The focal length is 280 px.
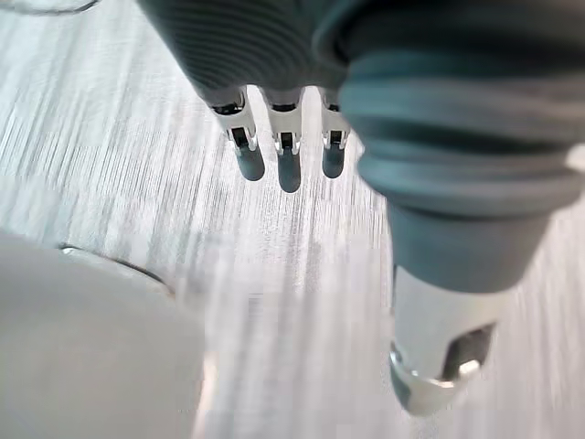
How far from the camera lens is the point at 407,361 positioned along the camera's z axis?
0.087 metres

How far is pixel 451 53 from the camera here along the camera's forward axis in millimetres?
40

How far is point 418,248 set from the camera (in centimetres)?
6.0

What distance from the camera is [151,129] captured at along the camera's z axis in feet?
1.815

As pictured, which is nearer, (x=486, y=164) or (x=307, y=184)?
(x=486, y=164)

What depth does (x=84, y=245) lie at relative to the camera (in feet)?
1.577

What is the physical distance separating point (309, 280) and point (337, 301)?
0.087 meters

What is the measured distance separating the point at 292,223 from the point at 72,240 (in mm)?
407

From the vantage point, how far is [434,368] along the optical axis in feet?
0.282

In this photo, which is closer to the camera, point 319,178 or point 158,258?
point 158,258

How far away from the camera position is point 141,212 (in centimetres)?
52.3

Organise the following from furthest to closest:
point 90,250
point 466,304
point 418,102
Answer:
point 90,250, point 466,304, point 418,102

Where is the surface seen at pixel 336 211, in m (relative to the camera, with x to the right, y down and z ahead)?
(0.091, -0.040, 0.685)

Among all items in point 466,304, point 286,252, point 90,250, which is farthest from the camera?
point 286,252

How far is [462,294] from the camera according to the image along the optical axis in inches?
2.58

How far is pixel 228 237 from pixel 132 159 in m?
0.233

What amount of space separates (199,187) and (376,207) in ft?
1.467

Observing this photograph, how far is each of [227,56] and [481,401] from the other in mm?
1024

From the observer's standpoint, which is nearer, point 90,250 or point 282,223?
point 90,250

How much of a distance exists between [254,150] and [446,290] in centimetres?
12.9

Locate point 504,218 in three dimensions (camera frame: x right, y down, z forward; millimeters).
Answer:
(37, -2, 51)

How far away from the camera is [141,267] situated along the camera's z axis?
0.506 metres

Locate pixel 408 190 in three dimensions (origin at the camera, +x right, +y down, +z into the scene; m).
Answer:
(0.020, -0.007, 0.052)
